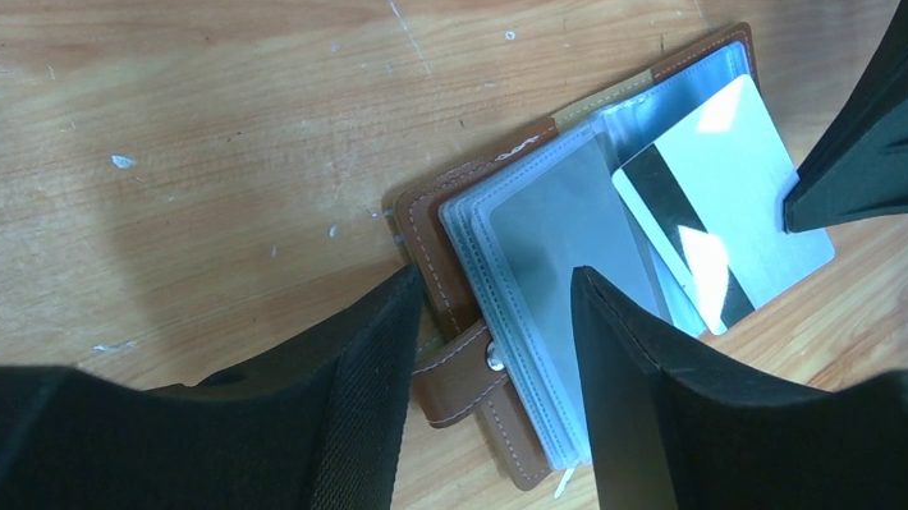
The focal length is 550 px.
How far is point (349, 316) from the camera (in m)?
0.107
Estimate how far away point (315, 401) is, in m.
0.069
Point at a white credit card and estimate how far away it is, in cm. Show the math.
Pixel: (705, 184)
Endpoints: (658, 251), (792, 164)
Apparent size = sqrt((792 - 658)^2 + (251 - 164)^2) = 160 px
Real size: about 5.6 cm
Depth = focal length * real size / apparent size = 550 * 5.6 / 160 = 19.2 cm
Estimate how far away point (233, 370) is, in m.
0.080
